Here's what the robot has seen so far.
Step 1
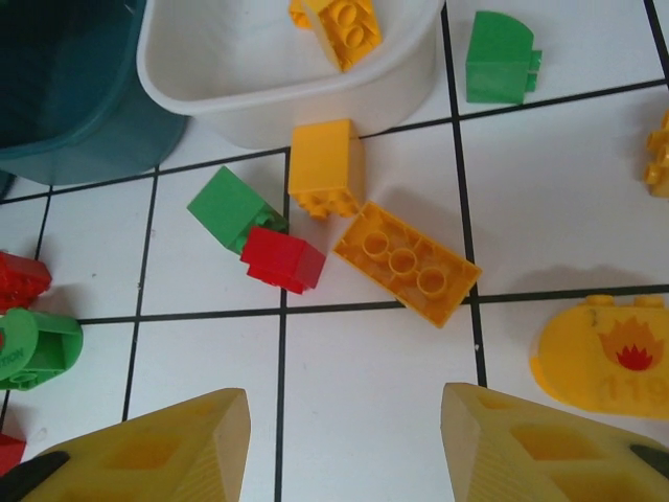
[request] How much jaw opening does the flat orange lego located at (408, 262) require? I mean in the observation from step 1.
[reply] roughly 3.0 cm
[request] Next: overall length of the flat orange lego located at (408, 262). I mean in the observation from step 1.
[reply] It's 6.4 cm long.
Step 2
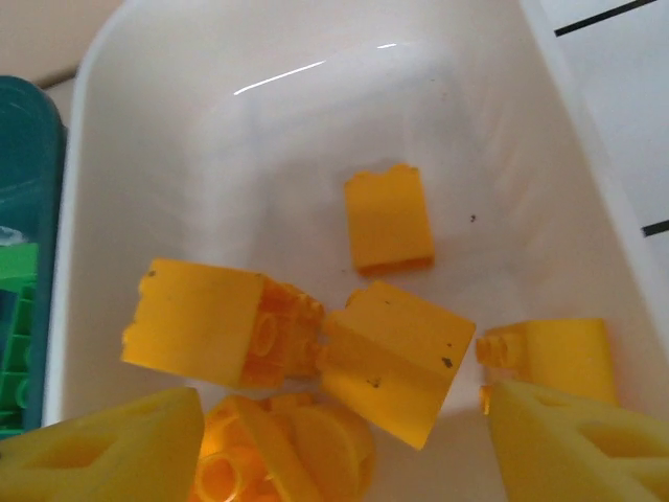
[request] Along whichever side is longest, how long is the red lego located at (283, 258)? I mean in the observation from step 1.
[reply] Roughly 4.2 cm.
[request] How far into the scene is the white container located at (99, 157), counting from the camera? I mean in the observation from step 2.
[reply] Estimated at 15.5 cm.
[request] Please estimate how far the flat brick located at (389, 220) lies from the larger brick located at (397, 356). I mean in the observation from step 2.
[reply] Close to 5.8 cm.
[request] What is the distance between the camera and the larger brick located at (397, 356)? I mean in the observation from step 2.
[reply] 12.4 cm from the camera.
